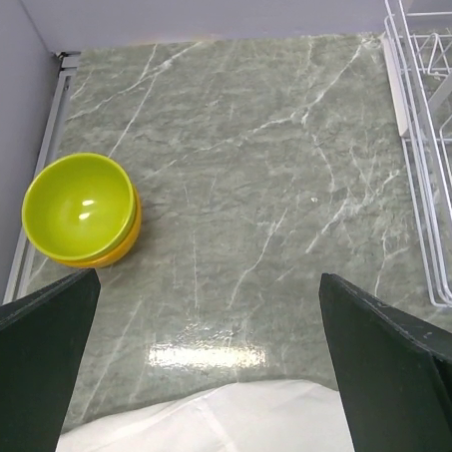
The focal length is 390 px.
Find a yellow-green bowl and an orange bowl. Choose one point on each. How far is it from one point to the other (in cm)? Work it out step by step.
Yellow-green bowl: at (79, 204), depth ~ 42.3 cm
Orange bowl: at (126, 245), depth ~ 39.2 cm
Gap in the image plane ~ 7.4 cm
Depth gap = 42.3 - 39.2 = 3.1 cm
Distance = sqrt(gap in the image plane**2 + depth gap**2) = sqrt(7.4**2 + 3.1**2) = 8.0 cm
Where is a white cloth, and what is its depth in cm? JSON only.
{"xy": [265, 425], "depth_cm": 32.1}
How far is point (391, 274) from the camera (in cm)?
40.8
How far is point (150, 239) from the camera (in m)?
0.446
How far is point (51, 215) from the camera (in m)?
0.406
